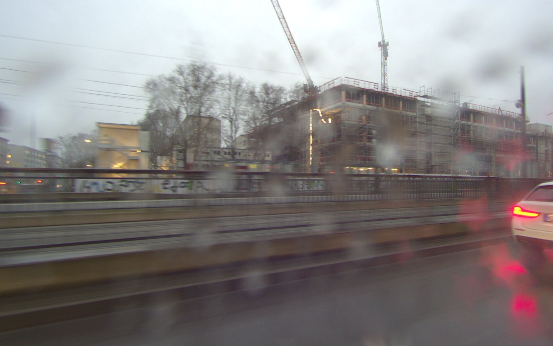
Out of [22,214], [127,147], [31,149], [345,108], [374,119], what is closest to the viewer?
[22,214]

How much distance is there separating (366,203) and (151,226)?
8.79 meters

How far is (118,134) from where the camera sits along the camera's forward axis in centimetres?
4223

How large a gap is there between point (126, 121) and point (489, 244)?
41.9 metres

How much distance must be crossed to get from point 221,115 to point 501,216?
4968cm

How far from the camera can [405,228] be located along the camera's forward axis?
6386 millimetres

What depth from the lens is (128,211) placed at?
9.19 meters

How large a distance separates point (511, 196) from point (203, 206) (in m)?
8.93

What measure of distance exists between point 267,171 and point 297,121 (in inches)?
881

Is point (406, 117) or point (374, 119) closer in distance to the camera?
point (374, 119)

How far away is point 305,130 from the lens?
46.7 m

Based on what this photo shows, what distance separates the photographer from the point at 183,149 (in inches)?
2283

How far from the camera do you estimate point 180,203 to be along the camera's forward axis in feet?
39.1

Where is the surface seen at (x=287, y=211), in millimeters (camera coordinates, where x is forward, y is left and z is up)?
(11657, -396, -1364)

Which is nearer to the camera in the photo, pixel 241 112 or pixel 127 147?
pixel 127 147

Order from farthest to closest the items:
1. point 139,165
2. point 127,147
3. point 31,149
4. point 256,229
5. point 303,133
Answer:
point 303,133, point 139,165, point 127,147, point 31,149, point 256,229

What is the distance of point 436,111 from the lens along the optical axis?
74.9 metres

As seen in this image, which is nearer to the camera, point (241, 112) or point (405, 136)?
point (241, 112)

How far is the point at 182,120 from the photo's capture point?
5591cm

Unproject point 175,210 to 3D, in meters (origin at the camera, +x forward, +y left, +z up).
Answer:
(9.85, 3.15, -1.12)

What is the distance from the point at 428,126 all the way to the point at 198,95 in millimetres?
74400

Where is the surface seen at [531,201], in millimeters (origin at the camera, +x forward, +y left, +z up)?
(4985, -4154, -453)

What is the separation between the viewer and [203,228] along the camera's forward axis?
33.5ft
